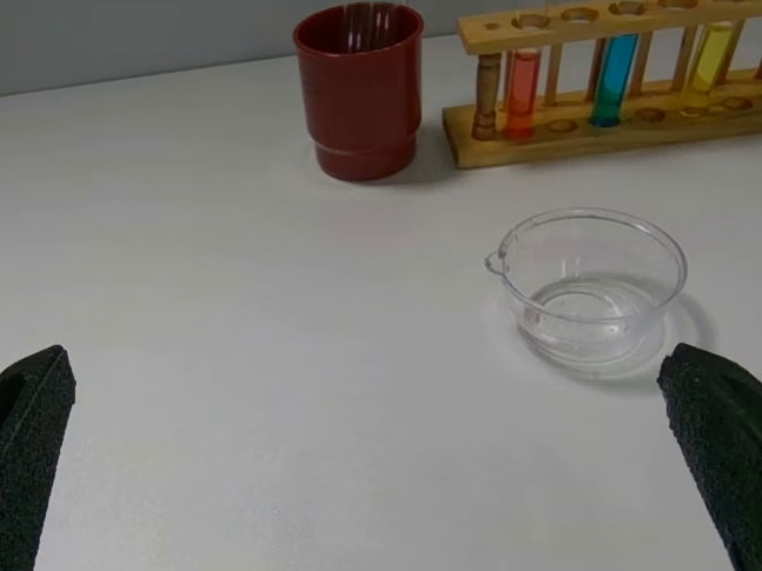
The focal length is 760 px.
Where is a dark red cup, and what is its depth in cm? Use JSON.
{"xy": [358, 84], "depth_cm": 46.2}
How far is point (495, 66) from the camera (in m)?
0.476
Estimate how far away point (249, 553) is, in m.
0.325
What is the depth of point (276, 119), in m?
0.576
